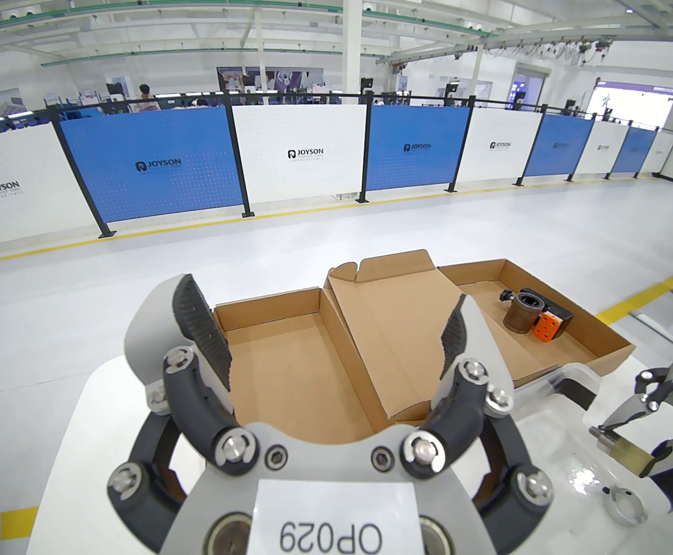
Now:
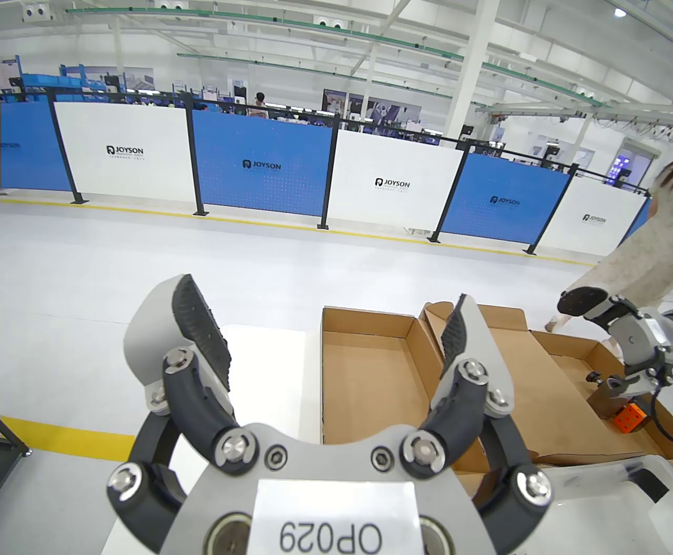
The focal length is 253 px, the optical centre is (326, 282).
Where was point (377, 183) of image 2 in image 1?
[290, 155]
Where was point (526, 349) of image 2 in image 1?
[433, 288]
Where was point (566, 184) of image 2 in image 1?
[468, 117]
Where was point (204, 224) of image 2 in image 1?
[116, 245]
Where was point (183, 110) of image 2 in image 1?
[50, 125]
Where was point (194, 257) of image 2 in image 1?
[111, 285]
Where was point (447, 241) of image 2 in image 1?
[374, 198]
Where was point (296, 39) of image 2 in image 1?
[169, 19]
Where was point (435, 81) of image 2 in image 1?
[329, 38]
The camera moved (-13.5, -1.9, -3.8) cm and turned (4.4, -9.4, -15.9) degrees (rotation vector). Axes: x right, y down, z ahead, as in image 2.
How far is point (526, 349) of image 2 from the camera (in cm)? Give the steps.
Same point in image 1: (433, 288)
Lens distortion: too large to triangulate
Depth by eye ≈ 52.1 cm
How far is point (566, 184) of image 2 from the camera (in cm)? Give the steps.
Same point in image 1: (468, 117)
Lens distortion: too large to triangulate
Depth by eye ≈ 279.3 cm
